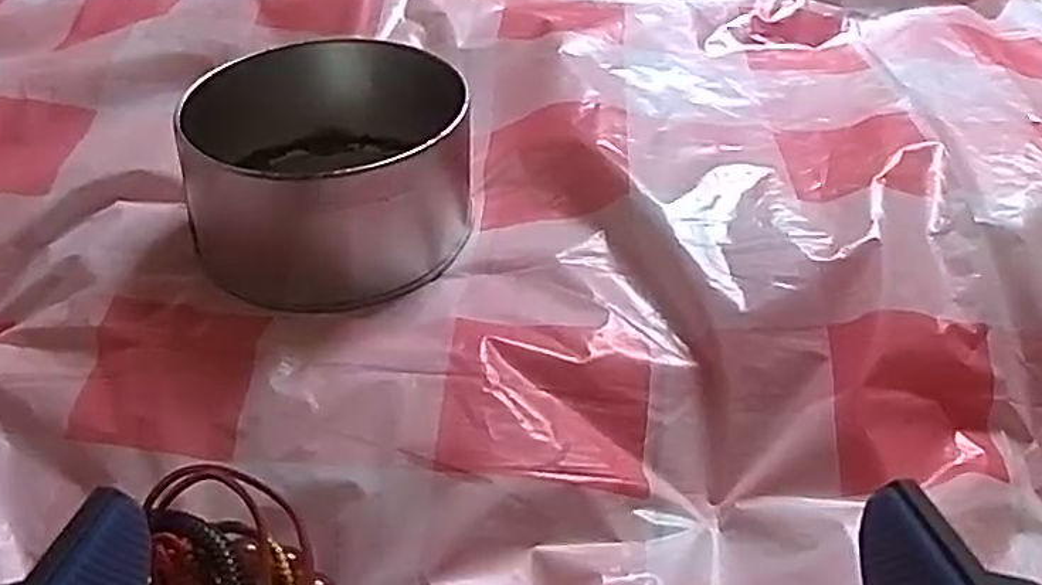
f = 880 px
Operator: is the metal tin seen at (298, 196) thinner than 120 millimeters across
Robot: yes
